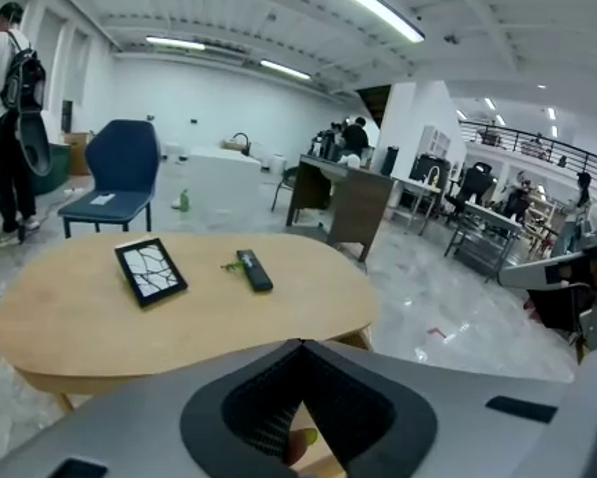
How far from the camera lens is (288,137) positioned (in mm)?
5346

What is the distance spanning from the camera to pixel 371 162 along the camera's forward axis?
4183mm

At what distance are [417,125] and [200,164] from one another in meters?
3.464

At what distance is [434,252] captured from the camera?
8.161 feet

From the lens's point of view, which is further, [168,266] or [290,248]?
[290,248]

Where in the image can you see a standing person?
[4,114]

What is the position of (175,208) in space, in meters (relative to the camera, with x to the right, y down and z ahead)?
(-1.297, -0.320, 2.006)

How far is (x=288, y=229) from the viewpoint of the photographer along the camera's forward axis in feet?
7.019

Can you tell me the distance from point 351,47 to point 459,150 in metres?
3.313

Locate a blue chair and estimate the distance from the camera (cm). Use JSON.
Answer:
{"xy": [122, 164], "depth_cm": 89.4}

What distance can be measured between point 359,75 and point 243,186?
160.17 inches

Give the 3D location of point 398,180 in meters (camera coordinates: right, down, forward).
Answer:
(1.650, -0.964, 3.199)

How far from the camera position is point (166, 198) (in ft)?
7.306

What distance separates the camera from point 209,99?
168.76 inches

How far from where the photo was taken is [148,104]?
378.7cm

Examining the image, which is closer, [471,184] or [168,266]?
[168,266]

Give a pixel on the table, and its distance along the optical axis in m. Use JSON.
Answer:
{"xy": [135, 309], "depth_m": 0.339}

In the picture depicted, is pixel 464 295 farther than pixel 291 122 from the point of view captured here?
No

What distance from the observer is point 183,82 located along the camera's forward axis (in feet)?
12.709

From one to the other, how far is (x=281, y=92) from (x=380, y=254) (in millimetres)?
4982
